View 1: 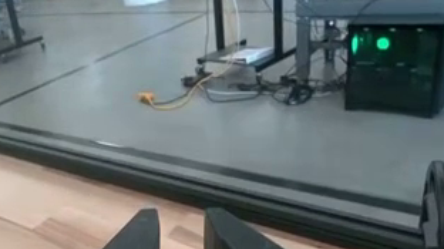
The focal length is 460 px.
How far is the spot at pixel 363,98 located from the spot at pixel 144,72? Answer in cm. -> around 165 centimetres
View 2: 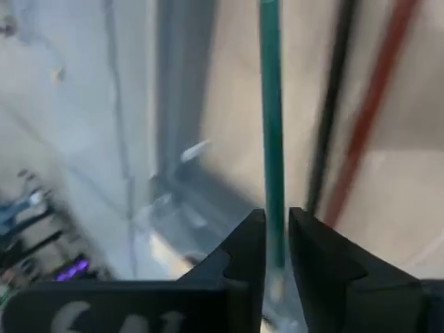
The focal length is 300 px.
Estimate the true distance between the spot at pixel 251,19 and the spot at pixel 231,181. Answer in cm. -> around 10 centimetres
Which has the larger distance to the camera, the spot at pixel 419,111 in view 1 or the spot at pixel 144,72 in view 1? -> the spot at pixel 144,72 in view 1
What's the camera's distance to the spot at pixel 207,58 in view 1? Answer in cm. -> around 337 centimetres
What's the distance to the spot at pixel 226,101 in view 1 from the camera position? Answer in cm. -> around 298 centimetres
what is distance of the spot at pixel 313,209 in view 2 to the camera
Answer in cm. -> around 16 centimetres
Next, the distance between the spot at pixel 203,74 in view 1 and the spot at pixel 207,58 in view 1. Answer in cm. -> around 12 centimetres
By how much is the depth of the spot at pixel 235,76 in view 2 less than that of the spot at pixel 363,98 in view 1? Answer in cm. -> 263 centimetres
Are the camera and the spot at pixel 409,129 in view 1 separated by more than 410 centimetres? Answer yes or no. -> no
